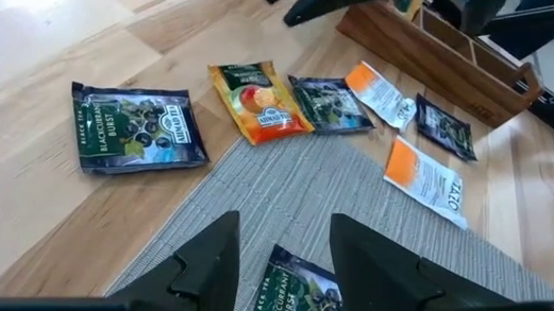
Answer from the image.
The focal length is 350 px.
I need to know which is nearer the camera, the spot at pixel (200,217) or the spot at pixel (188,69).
spot at pixel (200,217)
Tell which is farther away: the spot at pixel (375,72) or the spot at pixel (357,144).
spot at pixel (375,72)
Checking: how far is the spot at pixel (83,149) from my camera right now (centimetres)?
18.7
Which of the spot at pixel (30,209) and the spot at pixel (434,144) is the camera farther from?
spot at pixel (434,144)
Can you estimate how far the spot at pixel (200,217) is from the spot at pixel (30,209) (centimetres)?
8.6
